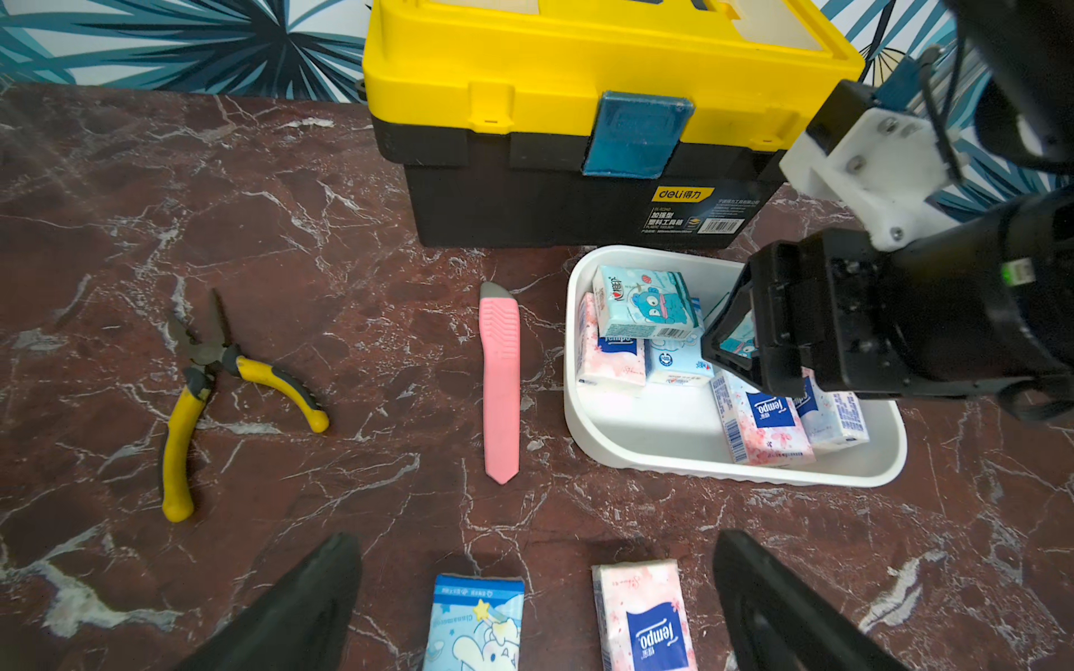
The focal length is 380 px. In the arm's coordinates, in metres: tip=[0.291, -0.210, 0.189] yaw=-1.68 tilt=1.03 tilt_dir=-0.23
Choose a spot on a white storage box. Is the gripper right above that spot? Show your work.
White storage box: at (654, 431)
Going straight down, the gripper lands at: (484, 566)
Offset right in the picture ≈ 0.130 m
Offset up in the picture ≈ 0.088 m
Picture right, in the arm's axes = (cos(yaw), sin(yaw)) = (cos(-1.68), sin(-1.68)) = (-0.109, -0.994)
Picture up, in the arm's axes = (-sin(yaw), cos(yaw)) = (0.994, -0.109)
Move = offset right × picture right + offset up × picture up = 0.130 × (-0.109, -0.994) + 0.088 × (0.994, -0.109) = (0.073, -0.139) m
Goal = tip + move = (0.291, -0.210) + (0.073, -0.139) = (0.364, -0.349) m
Length of the move = √(0.073² + (-0.139)²) = 0.157 m
Lined up (within 0.02 m)? 0.157 ≥ 0.02, so no
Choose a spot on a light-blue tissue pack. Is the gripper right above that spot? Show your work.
Light-blue tissue pack: at (475, 625)
Going straight down, the gripper lands at: (484, 566)
Offset right in the picture ≈ -0.004 m
Offset up in the picture ≈ -0.027 m
Picture right, in the arm's axes = (cos(yaw), sin(yaw)) = (cos(-1.68), sin(-1.68)) = (-0.109, -0.994)
Picture up, in the arm's axes = (-sin(yaw), cos(yaw)) = (0.994, -0.109)
Move = offset right × picture right + offset up × picture up = -0.004 × (-0.109, -0.994) + (-0.027) × (0.994, -0.109) = (-0.026, 0.007) m
Goal = tip + move = (0.291, -0.210) + (-0.026, 0.007) = (0.265, -0.203) m
Length of the move = √((-0.026)² + 0.007²) = 0.027 m
Lined up (within 0.02 m)? 0.027 ≥ 0.02, so no
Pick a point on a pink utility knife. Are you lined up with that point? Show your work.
Pink utility knife: at (501, 322)
Going straight down, the gripper lands at: (484, 566)
Offset right in the picture ≈ 0.003 m
Offset up in the picture ≈ 0.165 m
Picture right, in the arm's axes = (cos(yaw), sin(yaw)) = (cos(-1.68), sin(-1.68)) = (-0.109, -0.994)
Picture up, in the arm's axes = (-sin(yaw), cos(yaw)) = (0.994, -0.109)
Move = offset right × picture right + offset up × picture up = 0.003 × (-0.109, -0.994) + 0.165 × (0.994, -0.109) = (0.164, -0.021) m
Goal = tip + move = (0.291, -0.210) + (0.164, -0.021) = (0.455, -0.231) m
Length of the move = √(0.164² + (-0.021)²) = 0.165 m
Lined up (within 0.02 m)? 0.165 ≥ 0.02, so no
